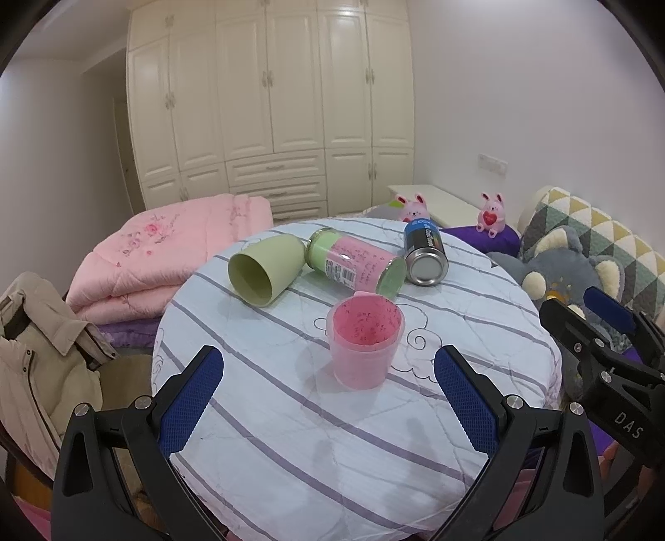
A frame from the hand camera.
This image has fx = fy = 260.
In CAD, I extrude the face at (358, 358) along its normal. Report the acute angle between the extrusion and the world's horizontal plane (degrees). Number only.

4

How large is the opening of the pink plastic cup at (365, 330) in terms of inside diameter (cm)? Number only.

6

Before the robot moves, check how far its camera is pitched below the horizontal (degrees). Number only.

32

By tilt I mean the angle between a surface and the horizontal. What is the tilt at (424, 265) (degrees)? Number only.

90

